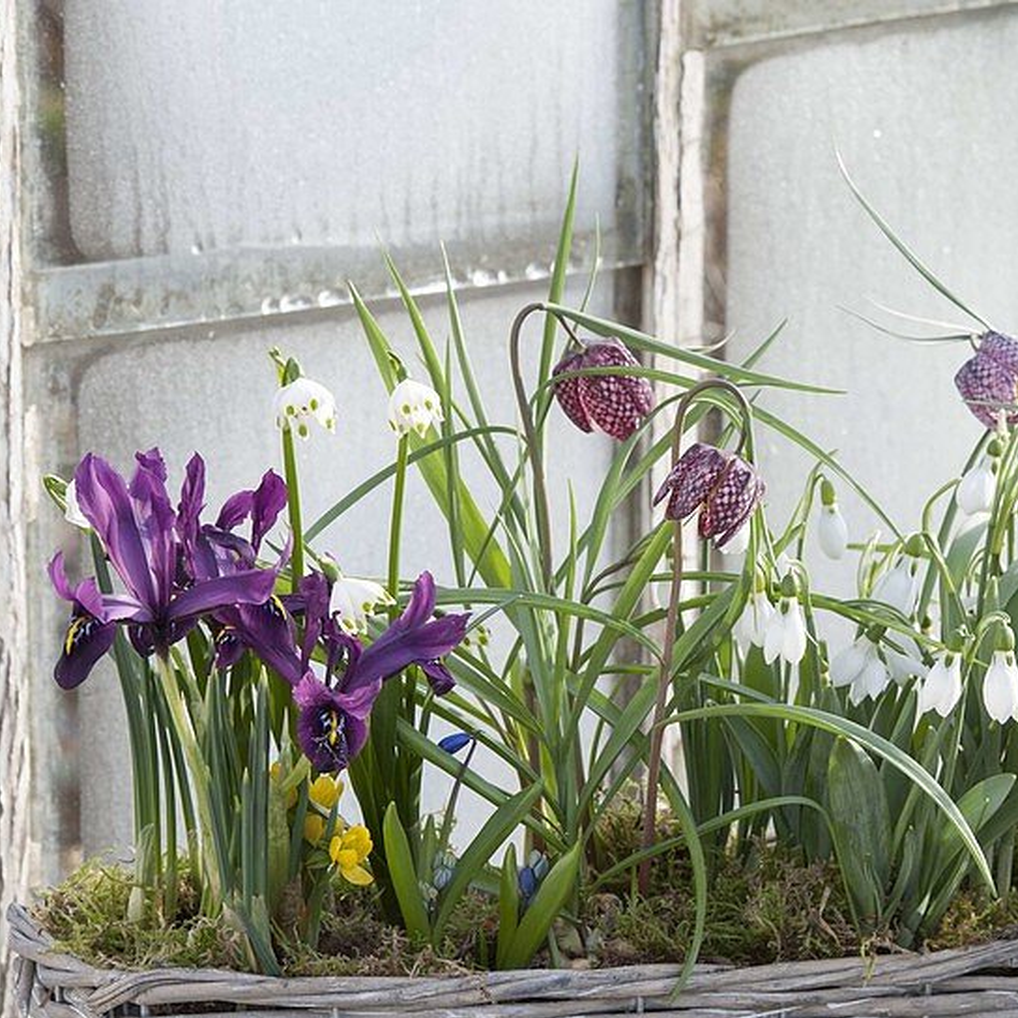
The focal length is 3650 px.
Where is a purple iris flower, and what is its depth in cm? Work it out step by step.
Pixel: (152, 564)
Opposite edges: (57, 678), (268, 476)
Size in the image = sqrt((268 - 57)**2 + (678 - 476)**2) = 292 px
Actual size ~ 8.7 cm
Distance from the camera = focal length * actual size / size in the image = 3650 * 8.7 / 292 = 108.7 cm
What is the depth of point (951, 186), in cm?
168.1
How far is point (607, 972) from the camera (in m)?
1.144
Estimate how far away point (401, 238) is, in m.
1.469
